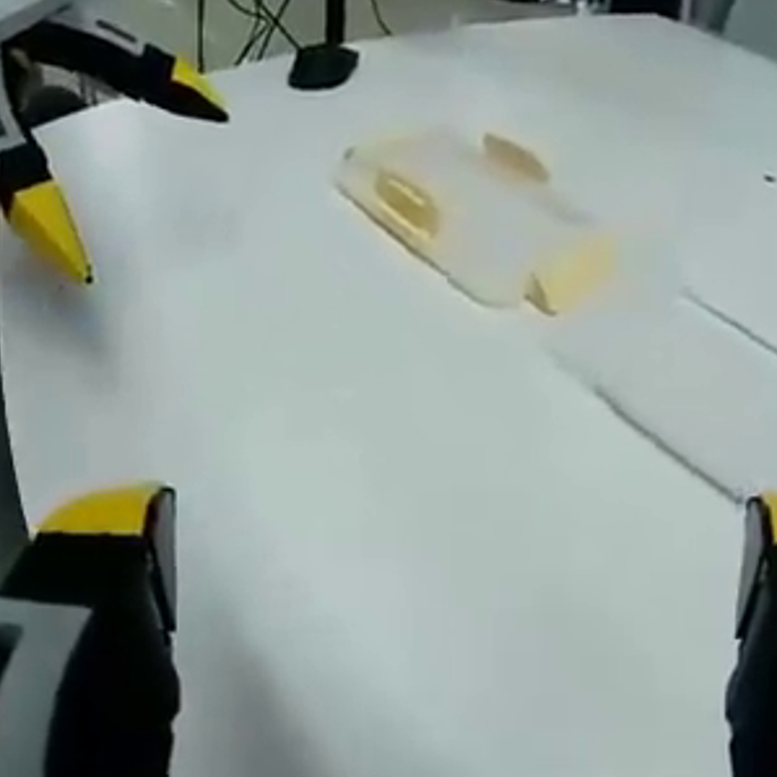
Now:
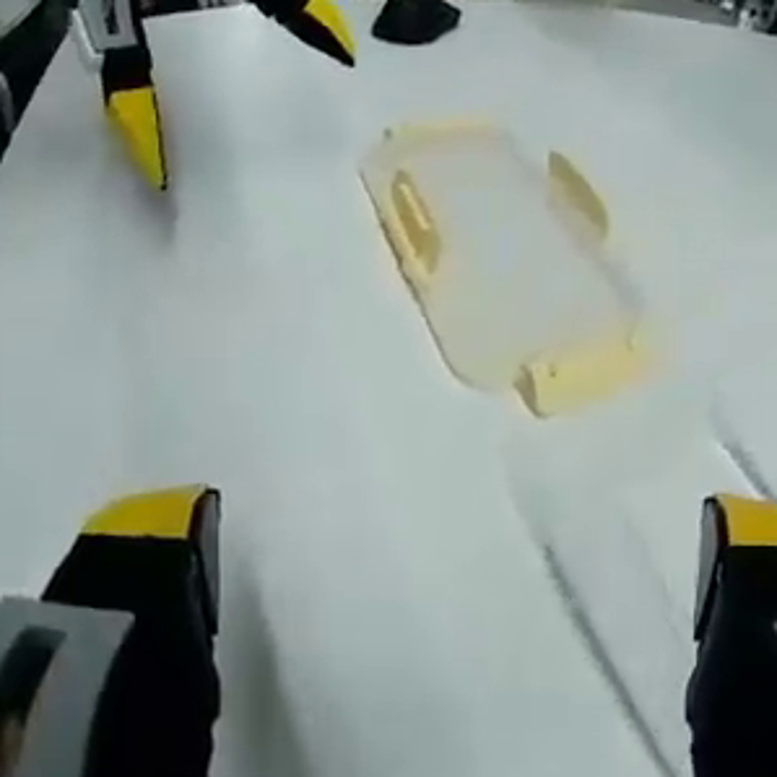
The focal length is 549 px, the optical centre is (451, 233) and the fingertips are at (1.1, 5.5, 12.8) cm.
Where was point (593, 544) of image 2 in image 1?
[631, 383]
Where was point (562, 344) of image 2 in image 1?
[546, 263]
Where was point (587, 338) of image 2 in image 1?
[563, 255]
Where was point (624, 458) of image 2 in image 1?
[625, 325]
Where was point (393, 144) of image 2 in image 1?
[359, 158]
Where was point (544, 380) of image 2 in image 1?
[548, 288]
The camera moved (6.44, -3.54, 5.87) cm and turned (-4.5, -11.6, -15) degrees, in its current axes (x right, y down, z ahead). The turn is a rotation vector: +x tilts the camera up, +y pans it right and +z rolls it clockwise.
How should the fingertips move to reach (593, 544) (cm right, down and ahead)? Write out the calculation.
Same point in image 1: (631, 383)
Lens distortion: too large to triangulate
Depth ≈ 17.7 cm
Right of the camera ≈ 5.3 cm
Down from the camera ≈ 11.7 cm
From the fingertips = (right, down, depth) − fingertips = (5.3, 11.7, 17.7) − (1.1, 5.5, 12.8) = (4.2, 6.2, 4.9) cm
Is that point where the fingertips would close? no
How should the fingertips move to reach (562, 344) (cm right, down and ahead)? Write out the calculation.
Same point in image 1: (546, 263)
Lens distortion: small
Without the rotation = (546, 263) rotated by (4.5, 11.6, 15) degrees = (658, 261)
Parallax in x = 658 − 562 = 96 px
Pixels from centre = 658 − 451 = 207 px
Depth = (focal length × move right − pixels from centre × move ahead) ÷ parallax = (549 × 6.44 − 207 × 5.87) ÷ 96 = (3535.56 − 1215.09) ÷ 96 = 2320.47 ÷ 96 = 24.2 cm
Right of the camera ≈ 5.1 cm
Down from the camera ≈ 5.0 cm
From the fingertips = (right, down, depth) − fingertips = (5.1, 5.0, 24.2) − (1.1, 5.5, 12.8) = (4.0, -0.5, 11.4) cm
Is that point where the fingertips would close? no
